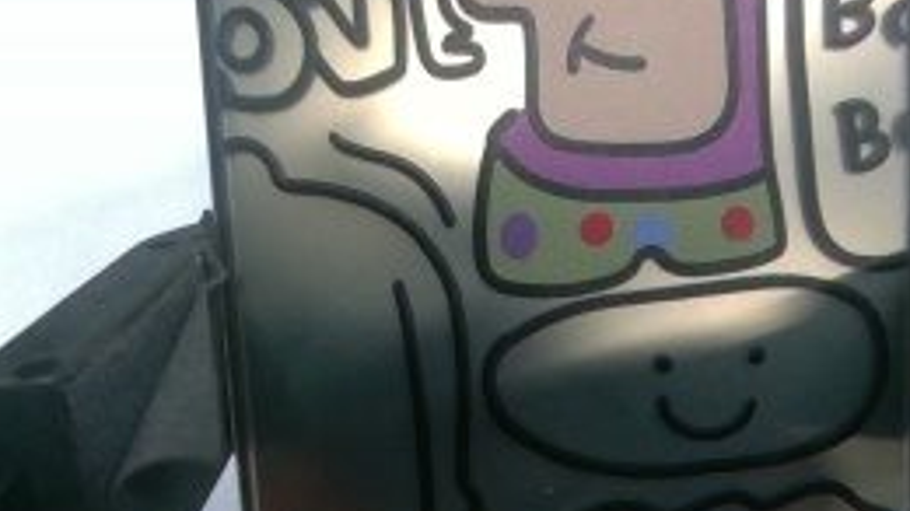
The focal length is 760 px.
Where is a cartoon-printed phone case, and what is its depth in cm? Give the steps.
Position in the image: (561, 92)
Endpoints: (232, 311), (908, 311)
Size in the image = 908 − 232 = 676 px
Physical size ≈ 7.3 cm
Depth = focal length × physical size / size in the image = 760 × 7.3 / 676 = 8.2 cm
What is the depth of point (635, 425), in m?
0.082
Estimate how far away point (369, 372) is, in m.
0.078
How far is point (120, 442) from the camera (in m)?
0.068
